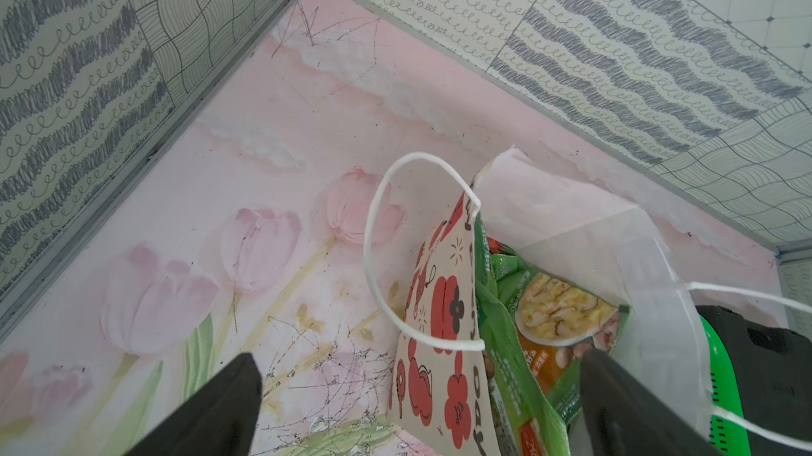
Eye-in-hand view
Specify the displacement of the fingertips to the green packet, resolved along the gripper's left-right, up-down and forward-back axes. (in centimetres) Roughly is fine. right by 6; down by 12; forward by 4
